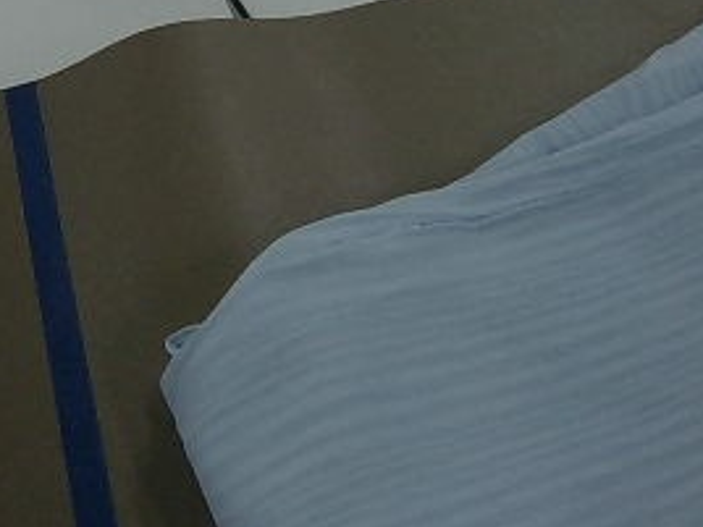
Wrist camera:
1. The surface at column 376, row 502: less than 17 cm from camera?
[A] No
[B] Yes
A
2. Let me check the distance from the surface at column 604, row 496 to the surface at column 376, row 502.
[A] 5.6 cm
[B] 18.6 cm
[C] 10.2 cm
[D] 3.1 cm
A
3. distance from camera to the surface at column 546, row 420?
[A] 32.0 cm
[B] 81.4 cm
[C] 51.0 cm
A
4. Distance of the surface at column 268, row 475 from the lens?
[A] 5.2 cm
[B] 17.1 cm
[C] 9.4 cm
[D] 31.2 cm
D
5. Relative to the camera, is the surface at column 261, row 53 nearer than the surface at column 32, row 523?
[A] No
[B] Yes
A
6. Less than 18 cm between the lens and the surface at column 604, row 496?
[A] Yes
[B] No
B
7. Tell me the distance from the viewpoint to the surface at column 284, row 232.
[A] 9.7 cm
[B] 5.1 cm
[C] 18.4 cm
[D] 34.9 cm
D
